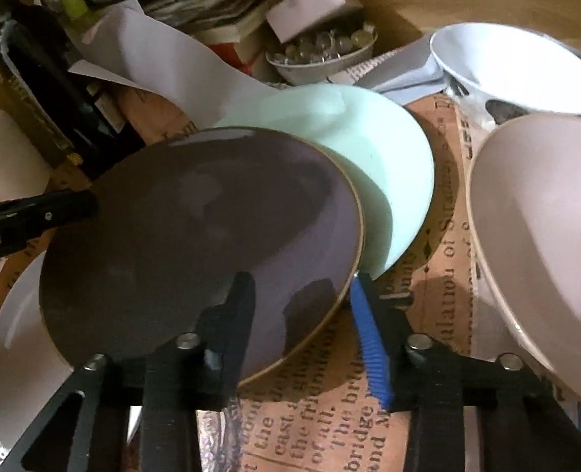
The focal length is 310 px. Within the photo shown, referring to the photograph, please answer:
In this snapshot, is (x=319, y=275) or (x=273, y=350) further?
(x=319, y=275)

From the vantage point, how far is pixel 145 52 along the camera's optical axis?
21.3 cm

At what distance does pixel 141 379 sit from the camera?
0.071m

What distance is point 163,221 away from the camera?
183 mm

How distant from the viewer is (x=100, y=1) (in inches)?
7.57

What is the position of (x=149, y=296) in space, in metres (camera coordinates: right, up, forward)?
(-0.073, -0.033, 0.151)

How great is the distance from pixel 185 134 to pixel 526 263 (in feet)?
0.765

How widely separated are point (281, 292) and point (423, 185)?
0.309 ft

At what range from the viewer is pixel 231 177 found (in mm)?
191

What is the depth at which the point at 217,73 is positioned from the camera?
24.1cm

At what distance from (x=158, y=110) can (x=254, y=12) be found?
0.390 feet

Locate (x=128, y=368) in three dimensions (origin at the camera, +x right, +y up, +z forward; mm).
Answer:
(-44, -37, 73)

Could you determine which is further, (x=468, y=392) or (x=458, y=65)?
(x=458, y=65)

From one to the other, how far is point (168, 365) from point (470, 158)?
0.670 feet

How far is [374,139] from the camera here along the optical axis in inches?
7.86

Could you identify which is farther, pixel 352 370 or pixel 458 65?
pixel 458 65

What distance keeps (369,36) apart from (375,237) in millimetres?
181

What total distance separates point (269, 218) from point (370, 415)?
11.1 cm

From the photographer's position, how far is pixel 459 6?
0.674 ft

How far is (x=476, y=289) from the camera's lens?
13.5 cm

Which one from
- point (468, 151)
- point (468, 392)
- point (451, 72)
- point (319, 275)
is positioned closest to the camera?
point (468, 392)

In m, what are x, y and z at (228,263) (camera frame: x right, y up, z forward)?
(-0.032, -0.014, 0.159)

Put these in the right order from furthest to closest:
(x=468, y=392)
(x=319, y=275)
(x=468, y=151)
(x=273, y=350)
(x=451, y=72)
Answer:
(x=468, y=151), (x=451, y=72), (x=319, y=275), (x=273, y=350), (x=468, y=392)
